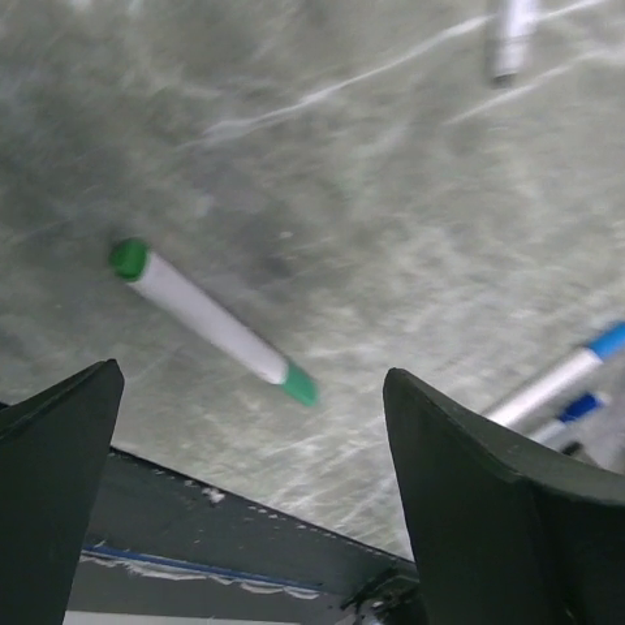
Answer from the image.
Say whether the arm needs to shift left or right to align with the green-ended pen located at [205, 319].
Answer:
left
Please tell me the depth of the green-ended pen located at [205, 319] as seen from the camera. Round it.
Answer:
19 cm
